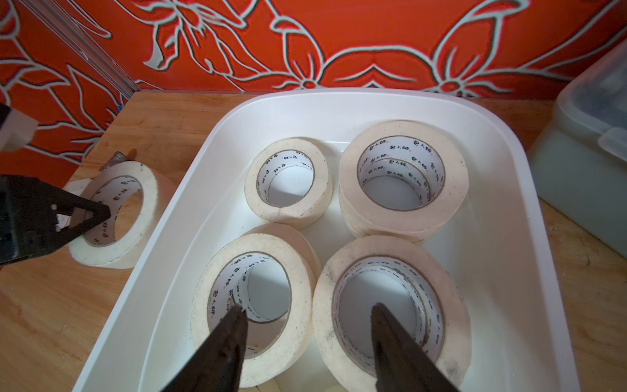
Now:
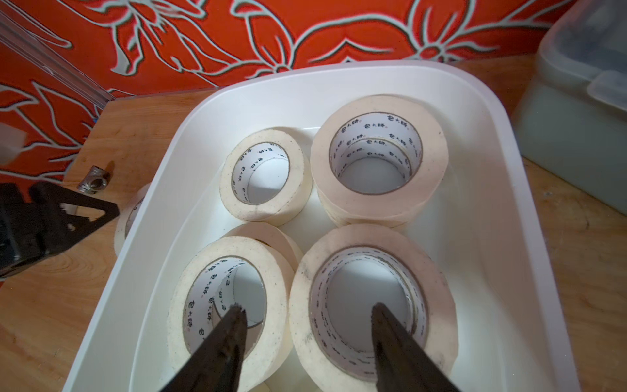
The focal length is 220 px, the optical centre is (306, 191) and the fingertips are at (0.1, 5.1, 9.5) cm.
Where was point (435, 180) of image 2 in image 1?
[455, 204]
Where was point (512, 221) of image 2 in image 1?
[527, 248]
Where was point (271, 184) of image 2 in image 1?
[293, 190]
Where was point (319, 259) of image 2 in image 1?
[343, 264]
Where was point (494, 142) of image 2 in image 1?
[512, 176]
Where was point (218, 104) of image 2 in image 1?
[252, 109]
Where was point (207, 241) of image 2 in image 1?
[228, 236]
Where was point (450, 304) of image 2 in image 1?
[465, 318]
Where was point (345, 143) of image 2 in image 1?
[370, 160]
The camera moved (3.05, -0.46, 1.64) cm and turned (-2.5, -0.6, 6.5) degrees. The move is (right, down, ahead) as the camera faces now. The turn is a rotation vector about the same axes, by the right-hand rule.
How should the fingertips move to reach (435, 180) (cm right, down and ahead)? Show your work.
In image 1: (455, 204)
Lens distortion: small
With the camera's turn undone = (455, 204) rotated by (2.5, 0.6, -6.5) degrees = (458, 177)
Shift in x = 458 − 435 = 23 px
Pixels from centre = 458 − 306 = 152 px
Depth = (focal length × move right − pixels from centre × move ahead) / shift = (220 × 3.05 − 152 × 1.64) / 23 = (671 − 249.28) / 23 = 421.72 / 23 = 18.3 cm
Right of the camera = (x − centre x) × depth / focal length = (435 − 306) × 18.3 / 220 = 10.7 cm
Down from the camera = (y − centre y) × depth / focal length = (180 − 191) × 18.3 / 220 = -0.9 cm
Offset = (right, down, depth) − fingertips = (10.7, -0.9, 18.3) − (0.1, 5.1, 9.5) = (10.6, -6.0, 8.8) cm
If I closed now, would that point be between the fingertips? no
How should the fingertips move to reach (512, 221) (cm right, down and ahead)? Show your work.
In image 1: (527, 248)
Lens distortion: small
With the camera's turn undone = (527, 248) rotated by (2.5, 0.6, -6.5) degrees = (534, 213)
Shift in x = 534 − 512 = 22 px
Pixels from centre = 534 − 306 = 228 px
Depth = (focal length × move right − pixels from centre × move ahead) / shift = (220 × 3.05 − 228 × 1.64) / 22 = (671 − 373.92) / 22 = 297.08 / 22 = 13.5 cm
Right of the camera ≈ 12.7 cm
Down from the camera ≈ 1.7 cm
Offset = (right, down, depth) − fingertips = (12.7, 1.7, 13.5) − (0.1, 5.1, 9.5) = (12.6, -3.4, 4.0) cm
If I closed now, would that point be between the fingertips? no
